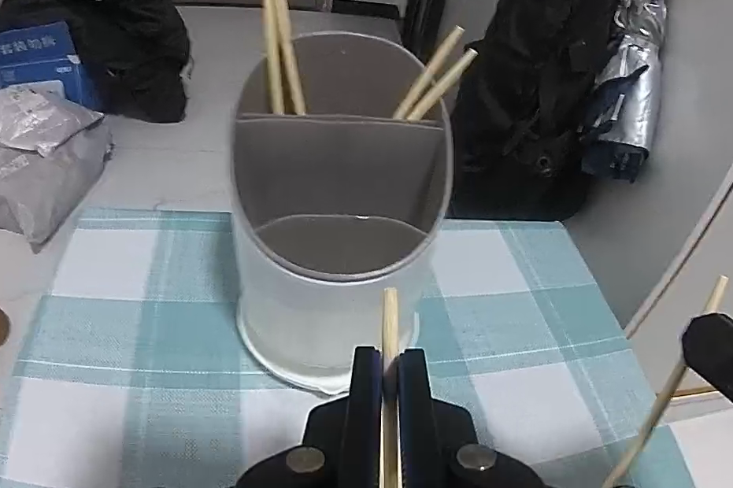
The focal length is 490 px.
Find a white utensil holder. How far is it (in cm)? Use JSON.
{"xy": [339, 227], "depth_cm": 22.9}
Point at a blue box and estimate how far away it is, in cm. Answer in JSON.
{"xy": [37, 63], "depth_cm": 93.0}
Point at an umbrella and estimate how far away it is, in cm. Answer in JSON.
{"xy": [631, 86], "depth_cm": 43.2}
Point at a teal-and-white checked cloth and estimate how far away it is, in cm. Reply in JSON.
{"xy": [135, 353], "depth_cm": 27.4}
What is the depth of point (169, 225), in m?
0.367
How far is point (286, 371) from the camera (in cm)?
27.6
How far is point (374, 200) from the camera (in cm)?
26.1
